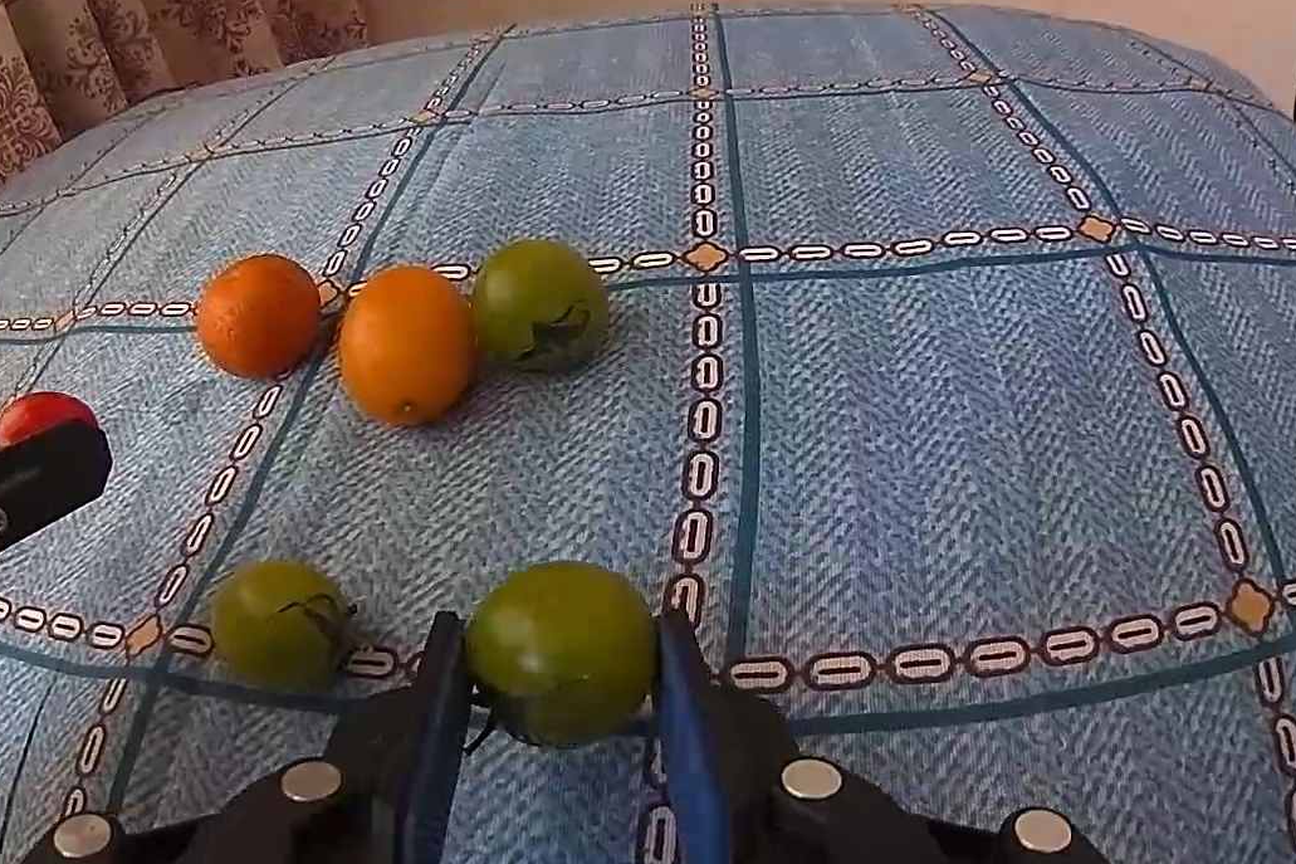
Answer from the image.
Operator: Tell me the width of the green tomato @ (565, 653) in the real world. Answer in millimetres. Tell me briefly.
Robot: Close to 27mm.
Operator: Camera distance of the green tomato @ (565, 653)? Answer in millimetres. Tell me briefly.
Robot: The green tomato @ (565, 653) sits about 105mm away.
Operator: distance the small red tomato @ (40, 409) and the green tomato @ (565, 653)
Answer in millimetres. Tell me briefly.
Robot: Roughly 129mm.
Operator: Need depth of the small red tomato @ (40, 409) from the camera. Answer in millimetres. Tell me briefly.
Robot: Depth: 145mm.
